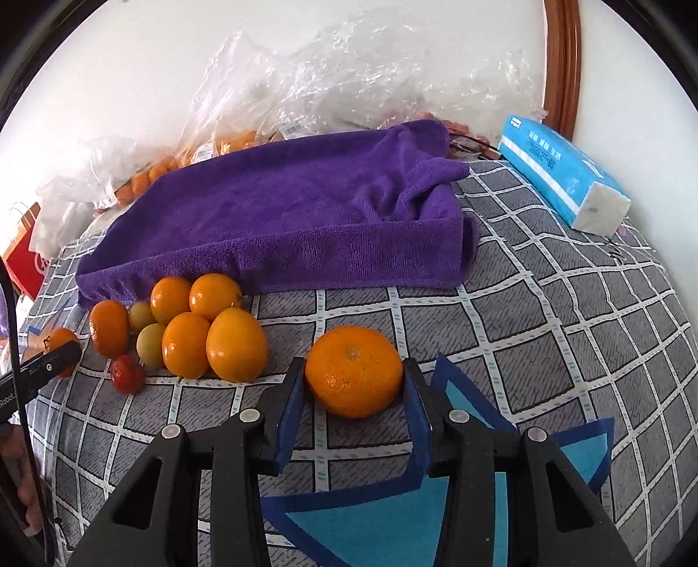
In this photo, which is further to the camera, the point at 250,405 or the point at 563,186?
the point at 563,186

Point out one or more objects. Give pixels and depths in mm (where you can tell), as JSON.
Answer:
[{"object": "red strawberry", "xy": [127, 374]}, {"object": "purple towel", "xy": [284, 214], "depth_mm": 215}, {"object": "blue tissue pack", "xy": [563, 172], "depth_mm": 170}]

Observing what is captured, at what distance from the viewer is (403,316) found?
0.143 metres

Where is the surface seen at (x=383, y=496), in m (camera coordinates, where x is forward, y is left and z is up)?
(0.084, -0.012, -0.078)

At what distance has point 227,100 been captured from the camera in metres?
0.307

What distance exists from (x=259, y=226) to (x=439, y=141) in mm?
226

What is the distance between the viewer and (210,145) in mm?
333

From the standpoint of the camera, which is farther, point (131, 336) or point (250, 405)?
point (131, 336)

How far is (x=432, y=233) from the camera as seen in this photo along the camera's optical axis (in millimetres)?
140

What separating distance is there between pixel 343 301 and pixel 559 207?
0.218 metres

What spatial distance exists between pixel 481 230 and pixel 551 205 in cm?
11.3

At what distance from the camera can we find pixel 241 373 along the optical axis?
115mm

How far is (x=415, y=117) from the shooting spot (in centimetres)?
29.1

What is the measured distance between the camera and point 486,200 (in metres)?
0.216

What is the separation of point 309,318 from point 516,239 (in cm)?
16.0

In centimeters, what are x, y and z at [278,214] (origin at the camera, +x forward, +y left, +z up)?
(21.7, 6.5, 7.1)

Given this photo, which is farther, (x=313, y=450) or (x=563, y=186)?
(x=563, y=186)

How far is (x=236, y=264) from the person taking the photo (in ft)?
0.490
